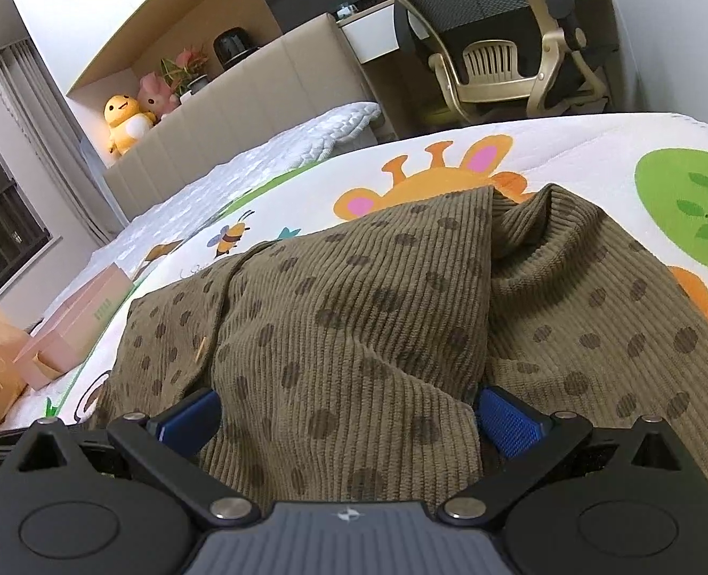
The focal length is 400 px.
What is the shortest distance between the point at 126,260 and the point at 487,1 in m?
1.289

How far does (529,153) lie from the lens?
29.7 centimetres

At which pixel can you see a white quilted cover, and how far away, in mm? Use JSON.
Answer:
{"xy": [290, 151], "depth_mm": 862}

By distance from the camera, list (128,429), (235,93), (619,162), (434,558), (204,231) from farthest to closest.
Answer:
1. (235,93)
2. (204,231)
3. (619,162)
4. (128,429)
5. (434,558)

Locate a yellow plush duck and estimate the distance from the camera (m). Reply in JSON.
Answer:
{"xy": [125, 121], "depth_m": 1.719}

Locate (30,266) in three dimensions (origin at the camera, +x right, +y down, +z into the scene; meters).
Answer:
(-2.078, -0.158, 1.952)

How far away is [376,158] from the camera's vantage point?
430mm

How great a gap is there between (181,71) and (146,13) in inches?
13.97

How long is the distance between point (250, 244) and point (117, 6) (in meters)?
1.675

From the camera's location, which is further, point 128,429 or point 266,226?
point 266,226

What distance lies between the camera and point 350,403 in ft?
0.380

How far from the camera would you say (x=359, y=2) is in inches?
50.22

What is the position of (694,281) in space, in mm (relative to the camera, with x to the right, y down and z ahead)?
(163, -5, 140)

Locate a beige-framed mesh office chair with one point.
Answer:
(504,28)

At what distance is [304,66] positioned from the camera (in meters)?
1.186

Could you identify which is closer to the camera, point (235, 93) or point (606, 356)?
point (606, 356)

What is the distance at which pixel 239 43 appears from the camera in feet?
5.224

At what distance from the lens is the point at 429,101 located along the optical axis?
1417 mm

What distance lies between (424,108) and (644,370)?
150.5 centimetres

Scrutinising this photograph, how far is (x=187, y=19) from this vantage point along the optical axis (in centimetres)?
157.9
